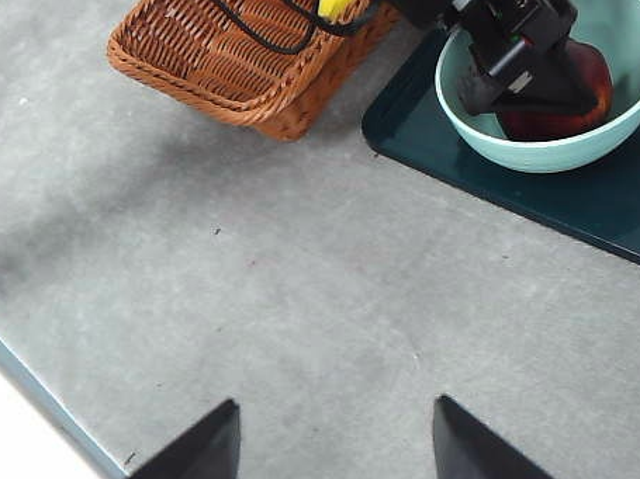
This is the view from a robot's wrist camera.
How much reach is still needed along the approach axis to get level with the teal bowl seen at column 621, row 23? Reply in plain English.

The approach-axis offset between the TCP and the teal bowl seen at column 621, row 23 is 271 mm.

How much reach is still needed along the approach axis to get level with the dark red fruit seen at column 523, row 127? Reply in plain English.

The approach-axis offset between the TCP and the dark red fruit seen at column 523, row 127 is 260 mm.

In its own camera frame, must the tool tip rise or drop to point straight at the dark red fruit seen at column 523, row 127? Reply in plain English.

In the gripper's camera frame, the direction toward the dark red fruit seen at column 523, row 127 is up.

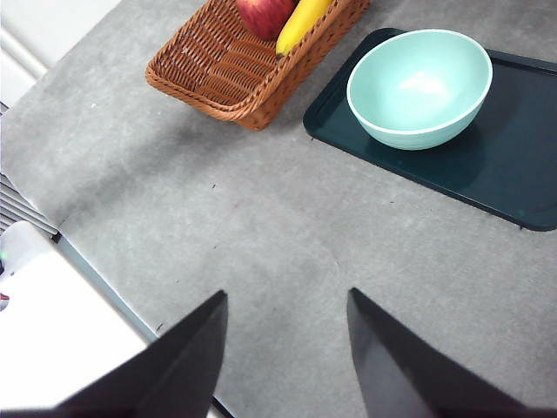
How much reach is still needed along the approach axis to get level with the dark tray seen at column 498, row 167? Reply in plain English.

The approach-axis offset between the TCP and the dark tray seen at column 498, row 167 is 223 mm.

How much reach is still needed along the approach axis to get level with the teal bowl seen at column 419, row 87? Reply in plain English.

The approach-axis offset between the TCP and the teal bowl seen at column 419, row 87 is 309 mm.

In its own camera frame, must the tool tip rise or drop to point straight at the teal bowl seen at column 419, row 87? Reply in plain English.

In the gripper's camera frame, the direction toward the teal bowl seen at column 419, row 87 is up.

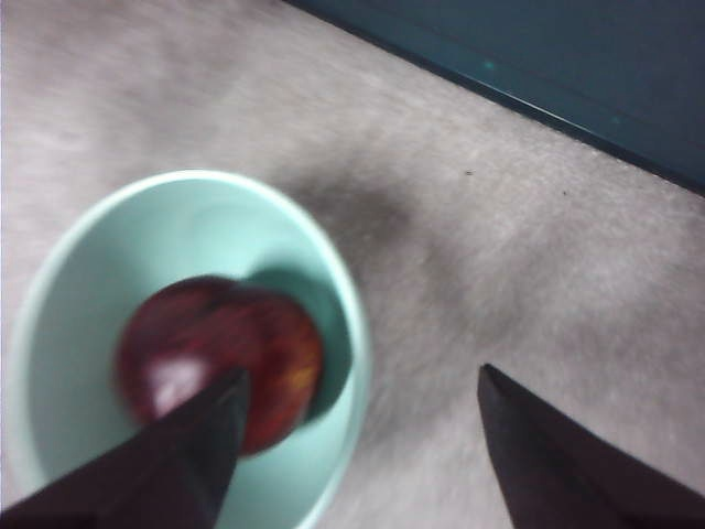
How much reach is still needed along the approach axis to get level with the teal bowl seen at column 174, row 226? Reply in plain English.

The approach-axis offset between the TCP and the teal bowl seen at column 174, row 226 is 71 mm.

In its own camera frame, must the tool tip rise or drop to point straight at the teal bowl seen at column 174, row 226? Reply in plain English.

In the gripper's camera frame, the direction toward the teal bowl seen at column 174, row 226 is up.

